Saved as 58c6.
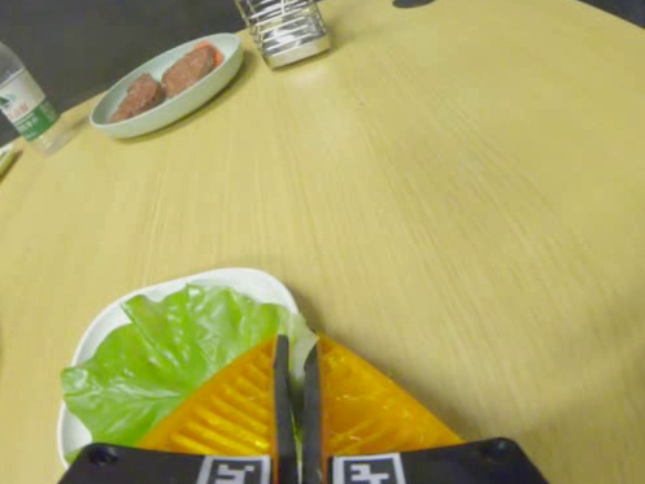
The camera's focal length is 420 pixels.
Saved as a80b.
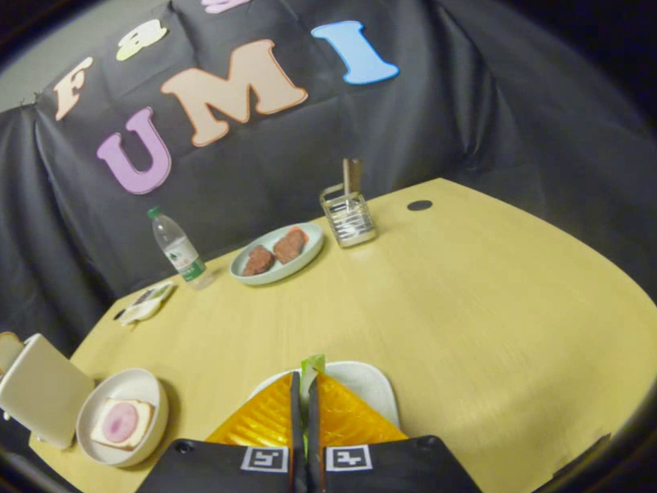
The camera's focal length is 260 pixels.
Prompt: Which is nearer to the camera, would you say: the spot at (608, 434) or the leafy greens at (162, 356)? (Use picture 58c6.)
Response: The spot at (608, 434) is in front.

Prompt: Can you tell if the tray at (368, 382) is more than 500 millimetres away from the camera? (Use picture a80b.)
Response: No.

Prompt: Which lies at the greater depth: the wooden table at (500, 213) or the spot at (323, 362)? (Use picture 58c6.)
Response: The wooden table at (500, 213) is the farther one.

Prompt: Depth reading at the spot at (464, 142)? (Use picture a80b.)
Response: Maybe 694 millimetres.

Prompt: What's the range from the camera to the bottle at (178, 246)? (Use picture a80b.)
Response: Maybe 532 millimetres.

